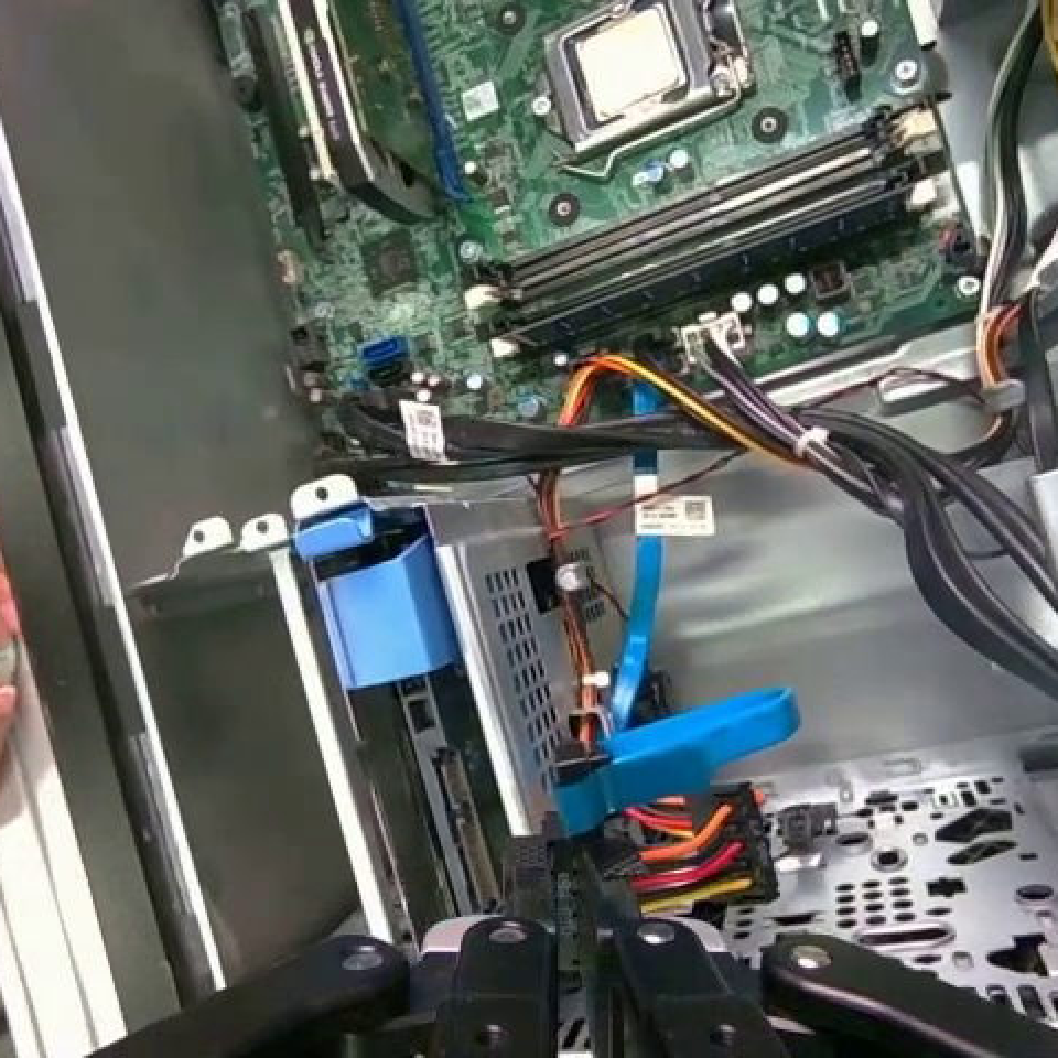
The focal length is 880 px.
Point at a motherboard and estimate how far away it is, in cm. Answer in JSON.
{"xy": [519, 186], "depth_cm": 32.5}
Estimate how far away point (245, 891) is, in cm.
24.6
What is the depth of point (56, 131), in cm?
24.1
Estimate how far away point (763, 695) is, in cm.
20.2
